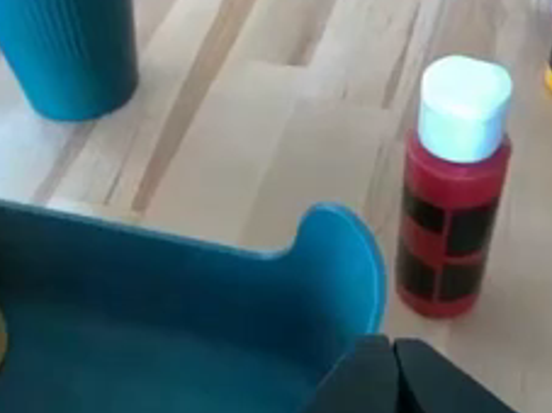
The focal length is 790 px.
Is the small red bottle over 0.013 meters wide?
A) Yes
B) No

A)

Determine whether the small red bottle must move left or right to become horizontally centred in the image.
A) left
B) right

A)

